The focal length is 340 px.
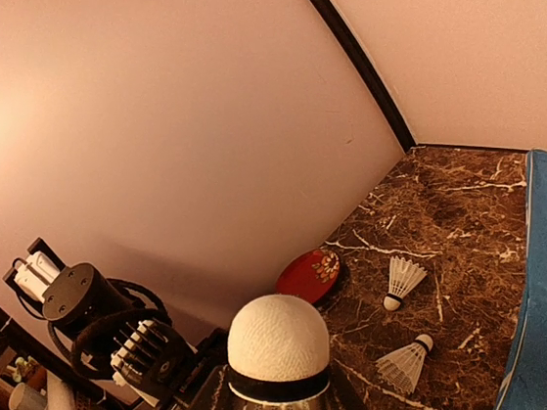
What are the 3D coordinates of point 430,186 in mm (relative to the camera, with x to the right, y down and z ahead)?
(330, -40, 656)

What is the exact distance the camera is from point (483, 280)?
1.354 feet

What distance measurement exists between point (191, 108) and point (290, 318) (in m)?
0.623

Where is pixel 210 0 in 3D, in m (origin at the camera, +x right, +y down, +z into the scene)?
(-0.133, -0.434, 0.615)

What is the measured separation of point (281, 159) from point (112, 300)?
0.558 metres

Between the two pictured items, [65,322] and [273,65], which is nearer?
[65,322]

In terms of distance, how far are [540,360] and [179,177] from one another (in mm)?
654

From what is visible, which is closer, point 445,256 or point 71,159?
point 445,256

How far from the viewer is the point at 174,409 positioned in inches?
7.33

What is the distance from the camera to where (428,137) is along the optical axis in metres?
0.796

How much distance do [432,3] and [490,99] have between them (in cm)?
22.0

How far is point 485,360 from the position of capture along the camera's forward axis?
324mm

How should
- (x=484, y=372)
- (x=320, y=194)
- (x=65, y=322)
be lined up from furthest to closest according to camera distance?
(x=320, y=194) → (x=484, y=372) → (x=65, y=322)

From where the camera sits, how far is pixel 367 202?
766 mm

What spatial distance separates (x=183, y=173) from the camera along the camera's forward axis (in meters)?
0.650

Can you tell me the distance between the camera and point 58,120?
53.3 cm

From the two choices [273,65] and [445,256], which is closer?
[445,256]

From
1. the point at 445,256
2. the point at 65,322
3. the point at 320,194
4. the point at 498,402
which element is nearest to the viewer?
the point at 65,322

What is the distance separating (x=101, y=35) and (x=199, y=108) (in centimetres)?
25.4

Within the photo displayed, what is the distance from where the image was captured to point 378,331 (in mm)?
473

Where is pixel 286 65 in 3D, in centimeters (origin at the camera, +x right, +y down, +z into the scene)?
(2.8, -31.2, 70.6)

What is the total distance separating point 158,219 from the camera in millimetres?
641

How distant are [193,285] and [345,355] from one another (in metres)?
0.360
